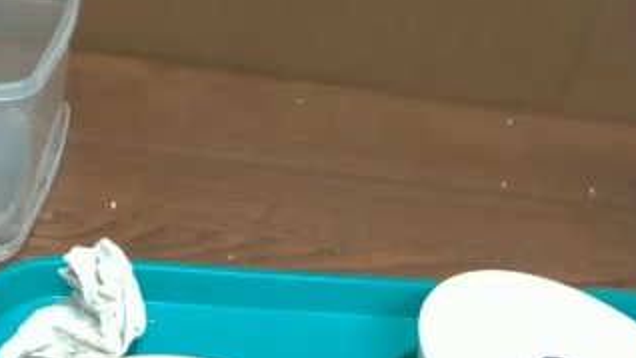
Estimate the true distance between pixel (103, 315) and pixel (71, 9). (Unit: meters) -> Roughly 0.203 m in a straight line.
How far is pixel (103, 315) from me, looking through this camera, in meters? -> The depth is 0.260 m.
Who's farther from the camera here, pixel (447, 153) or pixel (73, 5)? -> My answer is pixel (447, 153).
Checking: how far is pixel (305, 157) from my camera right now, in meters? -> Looks like 0.496 m.
